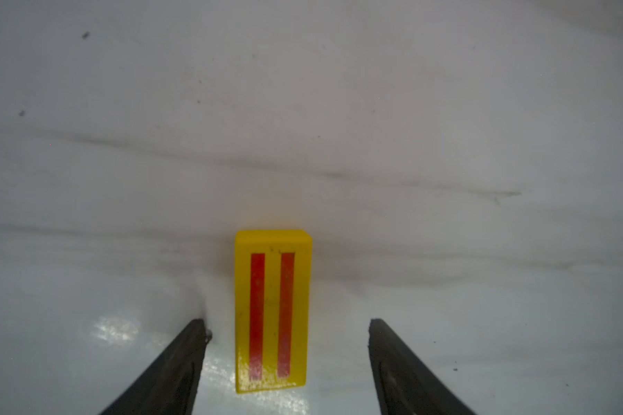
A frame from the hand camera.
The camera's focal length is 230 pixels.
Determine the lateral and vertical displacement of the end effector required to align it with the striped yellow block near x=273, y=254 in the tool frame. [mm]
5 mm left, 35 mm up.
